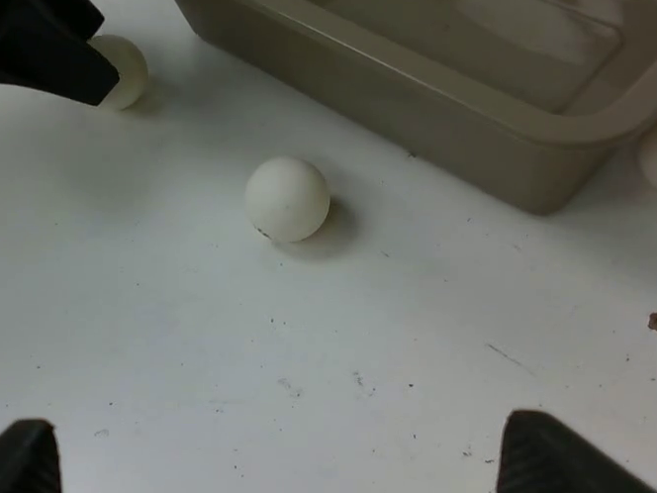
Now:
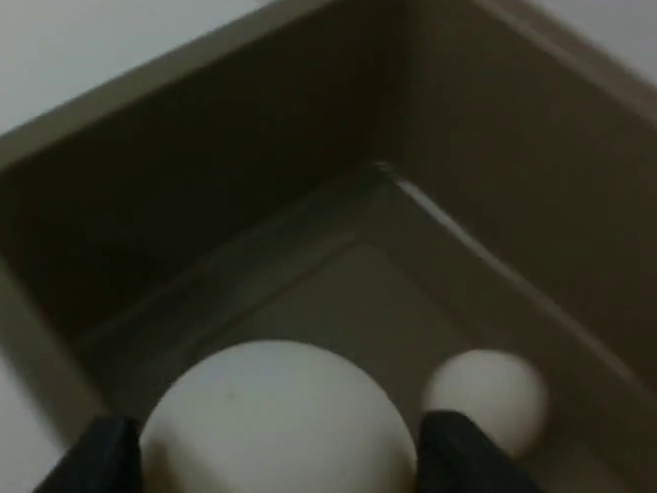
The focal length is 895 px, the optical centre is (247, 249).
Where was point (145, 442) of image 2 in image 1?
on the gripper
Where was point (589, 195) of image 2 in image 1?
out of view
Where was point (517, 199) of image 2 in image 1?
out of view
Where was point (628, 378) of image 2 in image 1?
out of view
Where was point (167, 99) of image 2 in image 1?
out of view
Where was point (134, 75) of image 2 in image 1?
out of view
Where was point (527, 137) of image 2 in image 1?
out of view
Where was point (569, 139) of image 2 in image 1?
out of view
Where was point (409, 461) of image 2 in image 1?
on the gripper
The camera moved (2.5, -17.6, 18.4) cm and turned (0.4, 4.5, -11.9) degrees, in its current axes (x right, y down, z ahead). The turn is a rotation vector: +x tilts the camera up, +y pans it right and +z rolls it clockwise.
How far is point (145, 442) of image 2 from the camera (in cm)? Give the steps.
Match in image 1: it moves with the camera, so can't triangulate
Depth by eye ≈ 11.8 cm
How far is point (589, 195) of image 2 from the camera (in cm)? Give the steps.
Match in image 1: out of view, so can't triangulate
Depth by eye ≈ 32.2 cm
